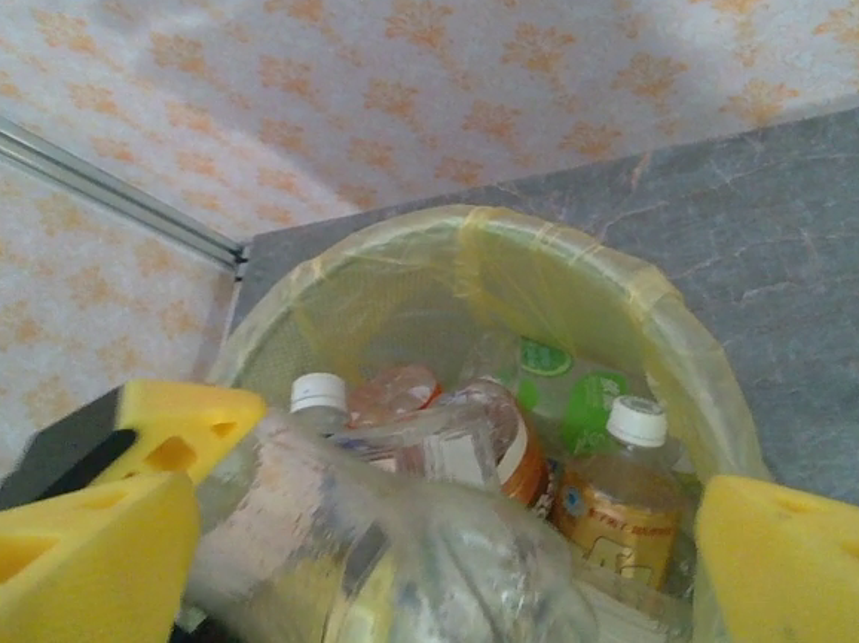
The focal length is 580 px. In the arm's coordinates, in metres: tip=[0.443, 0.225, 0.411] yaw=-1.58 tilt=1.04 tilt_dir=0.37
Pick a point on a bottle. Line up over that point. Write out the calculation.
Bottle: at (617, 508)
Going straight down, the gripper lands at: (760, 559)
Error right in the picture ≈ -0.042 m
Error up in the picture ≈ 0.021 m
Picture right, in the arm's axes = (cos(yaw), sin(yaw)) = (cos(-1.58), sin(-1.58)) = (-0.009, -1.000)
Picture up, in the arm's axes = (-sin(yaw), cos(yaw)) = (1.000, -0.009)
Move = error right × picture right + error up × picture up = -0.042 × (-0.009, -1.000) + 0.021 × (1.000, -0.009) = (0.021, 0.042) m
Goal = tip + move = (0.443, 0.225) + (0.021, 0.042) = (0.464, 0.267) m
Length of the move = √(0.021² + 0.042²) = 0.047 m
Lined up to begin with (within 0.02 m)? 0.047 ≥ 0.02, so no
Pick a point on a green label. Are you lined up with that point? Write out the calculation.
Green label: at (541, 360)
Going straight down, the gripper lands at: (760, 559)
Error right in the picture ≈ -0.079 m
Error up in the picture ≈ 0.108 m
Picture right, in the arm's axes = (cos(yaw), sin(yaw)) = (cos(-1.58), sin(-1.58)) = (-0.009, -1.000)
Picture up, in the arm's axes = (-sin(yaw), cos(yaw)) = (1.000, -0.009)
Move = error right × picture right + error up × picture up = -0.079 × (-0.009, -1.000) + 0.108 × (1.000, -0.009) = (0.109, 0.078) m
Goal = tip + move = (0.443, 0.225) + (0.109, 0.078) = (0.552, 0.303) m
Length of the move = √(0.109² + 0.078²) = 0.134 m
Lined up (within 0.02 m)? 0.134 ≥ 0.02, so no
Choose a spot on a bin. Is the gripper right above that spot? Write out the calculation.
Bin: at (409, 287)
Going straight down, the gripper lands at: (760, 559)
Error right in the picture ≈ -0.112 m
Error up in the picture ≈ 0.128 m
Picture right, in the arm's axes = (cos(yaw), sin(yaw)) = (cos(-1.58), sin(-1.58)) = (-0.009, -1.000)
Picture up, in the arm's axes = (-sin(yaw), cos(yaw)) = (1.000, -0.009)
Move = error right × picture right + error up × picture up = -0.112 × (-0.009, -1.000) + 0.128 × (1.000, -0.009) = (0.129, 0.111) m
Goal = tip + move = (0.443, 0.225) + (0.129, 0.111) = (0.572, 0.336) m
Length of the move = √(0.129² + 0.111²) = 0.170 m
Lined up (within 0.02 m)? 0.170 ≥ 0.02, so no
